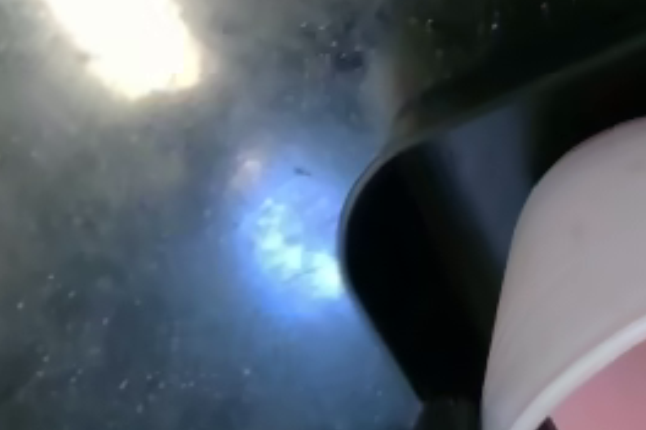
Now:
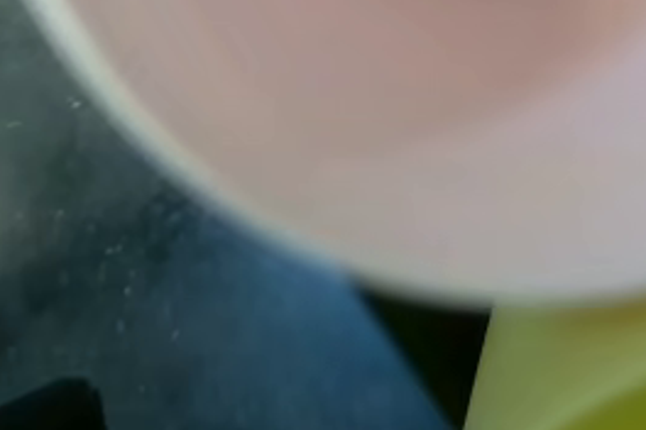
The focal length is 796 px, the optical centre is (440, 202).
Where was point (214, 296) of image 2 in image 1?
out of view
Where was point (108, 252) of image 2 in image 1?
out of view
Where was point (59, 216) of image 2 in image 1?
out of view
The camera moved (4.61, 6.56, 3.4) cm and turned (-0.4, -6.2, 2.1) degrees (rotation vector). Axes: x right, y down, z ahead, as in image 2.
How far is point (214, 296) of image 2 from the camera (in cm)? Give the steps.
In image 1: out of view, so can't triangulate
Estimated depth ≈ 17.7 cm
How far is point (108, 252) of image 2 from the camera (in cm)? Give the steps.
In image 1: out of view, so can't triangulate
Estimated depth ≈ 17.4 cm
